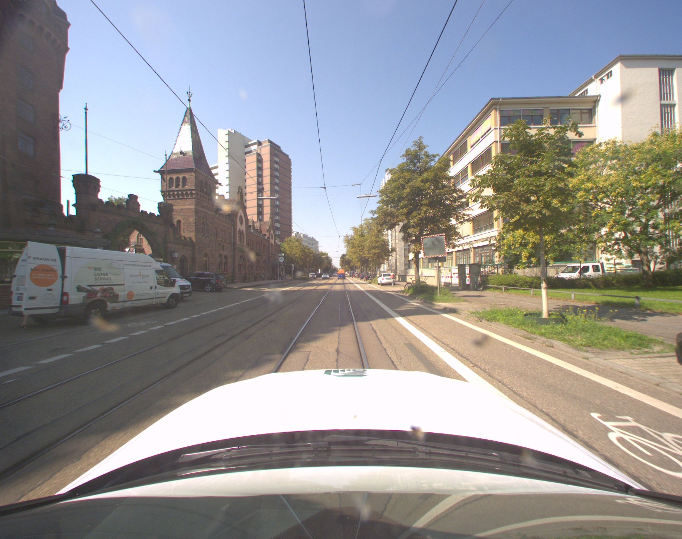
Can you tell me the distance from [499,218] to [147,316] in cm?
1303

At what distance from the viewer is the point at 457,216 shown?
17834 mm

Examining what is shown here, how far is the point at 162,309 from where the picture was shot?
12725 mm

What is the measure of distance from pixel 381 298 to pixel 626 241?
11795mm

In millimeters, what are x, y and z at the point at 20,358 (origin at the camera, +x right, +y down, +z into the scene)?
(-6380, 1746, 5249)

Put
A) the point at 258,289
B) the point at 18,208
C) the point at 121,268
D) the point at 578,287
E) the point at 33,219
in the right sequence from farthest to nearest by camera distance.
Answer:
the point at 258,289 > the point at 578,287 > the point at 33,219 > the point at 18,208 > the point at 121,268

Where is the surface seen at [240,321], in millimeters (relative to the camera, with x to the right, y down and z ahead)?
(-3295, 1682, 8645)

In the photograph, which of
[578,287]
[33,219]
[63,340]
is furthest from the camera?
[578,287]

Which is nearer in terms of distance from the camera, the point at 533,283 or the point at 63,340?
the point at 63,340

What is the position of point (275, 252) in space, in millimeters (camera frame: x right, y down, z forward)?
(-14178, -3553, 57219)

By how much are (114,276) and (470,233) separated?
38.9m

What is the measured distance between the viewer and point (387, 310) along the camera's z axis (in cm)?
1061

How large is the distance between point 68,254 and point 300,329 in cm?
937

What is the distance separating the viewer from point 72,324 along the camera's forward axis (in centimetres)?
882

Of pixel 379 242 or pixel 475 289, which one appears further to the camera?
pixel 379 242

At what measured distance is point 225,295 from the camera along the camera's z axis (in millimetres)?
19891

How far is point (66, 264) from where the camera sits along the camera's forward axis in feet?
27.1

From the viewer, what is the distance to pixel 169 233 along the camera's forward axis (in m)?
23.3

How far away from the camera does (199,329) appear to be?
750 centimetres

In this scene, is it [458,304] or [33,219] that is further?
[33,219]

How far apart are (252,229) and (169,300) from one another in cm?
3303

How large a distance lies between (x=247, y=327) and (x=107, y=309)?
19.8 feet

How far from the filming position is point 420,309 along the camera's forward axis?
10870 millimetres
